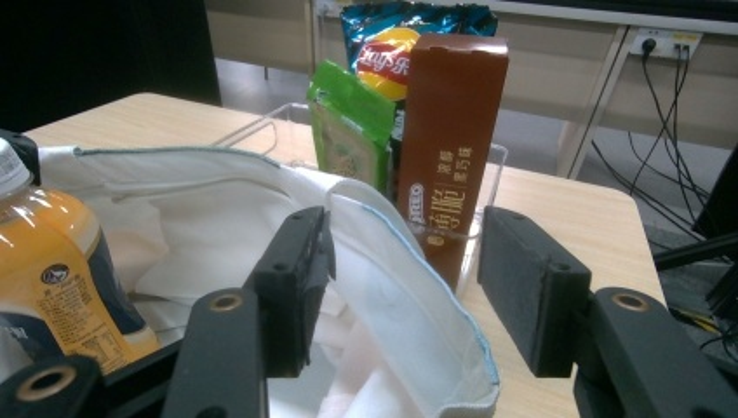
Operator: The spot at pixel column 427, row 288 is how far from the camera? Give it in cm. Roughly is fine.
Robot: 15 cm
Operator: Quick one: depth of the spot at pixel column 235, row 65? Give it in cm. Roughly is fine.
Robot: 286 cm
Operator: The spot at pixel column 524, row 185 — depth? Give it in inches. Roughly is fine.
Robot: 18 in
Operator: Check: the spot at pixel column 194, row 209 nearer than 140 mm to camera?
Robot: No
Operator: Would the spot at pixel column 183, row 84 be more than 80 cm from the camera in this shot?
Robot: Yes
